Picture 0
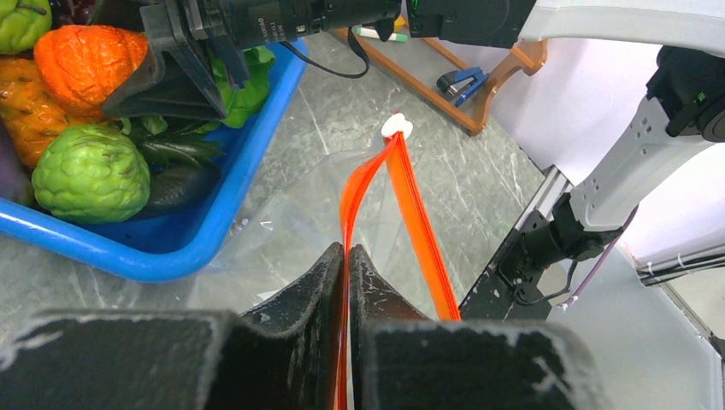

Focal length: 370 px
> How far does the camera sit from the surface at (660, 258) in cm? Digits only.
75.7
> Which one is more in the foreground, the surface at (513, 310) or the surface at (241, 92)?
surface at (241, 92)
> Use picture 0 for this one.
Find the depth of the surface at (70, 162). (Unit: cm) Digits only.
23.9
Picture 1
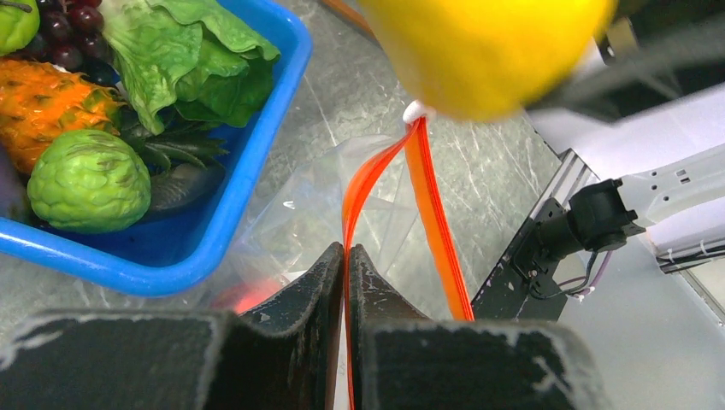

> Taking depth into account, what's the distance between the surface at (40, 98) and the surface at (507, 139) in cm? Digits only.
66.7
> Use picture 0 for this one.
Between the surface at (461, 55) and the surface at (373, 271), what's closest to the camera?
surface at (373, 271)
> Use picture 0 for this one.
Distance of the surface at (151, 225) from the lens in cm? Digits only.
35.7
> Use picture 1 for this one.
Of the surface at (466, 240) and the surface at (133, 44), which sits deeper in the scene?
surface at (466, 240)
